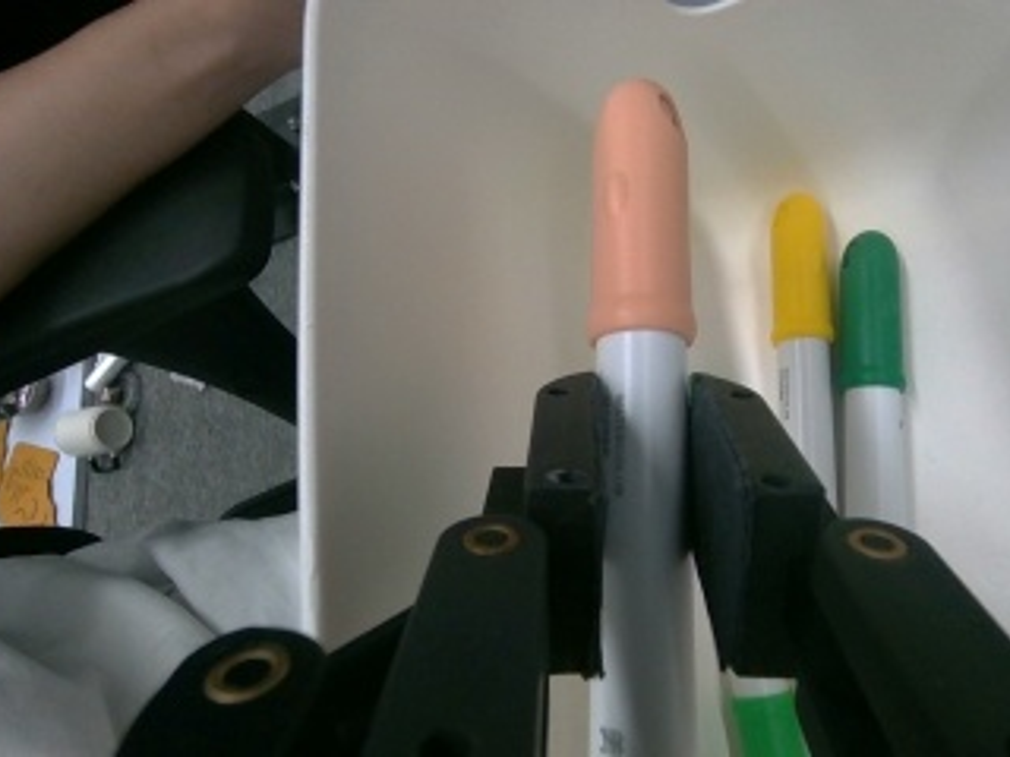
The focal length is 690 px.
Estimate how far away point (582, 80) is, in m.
0.157
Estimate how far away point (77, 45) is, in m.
0.257
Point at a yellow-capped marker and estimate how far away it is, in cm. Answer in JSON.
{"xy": [803, 269], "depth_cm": 19.2}
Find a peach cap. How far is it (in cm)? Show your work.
Position in the image: (639, 222)
Opposite edges: (595, 208), (687, 212)
Apparent span = √((687 - 595)² + (212 - 208)²) = 92 px
Real span ≈ 1.4 cm
Distance from the camera = focal length · real span / apparent span = 690 · 1.4 / 92 = 10.5 cm
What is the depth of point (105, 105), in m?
0.259
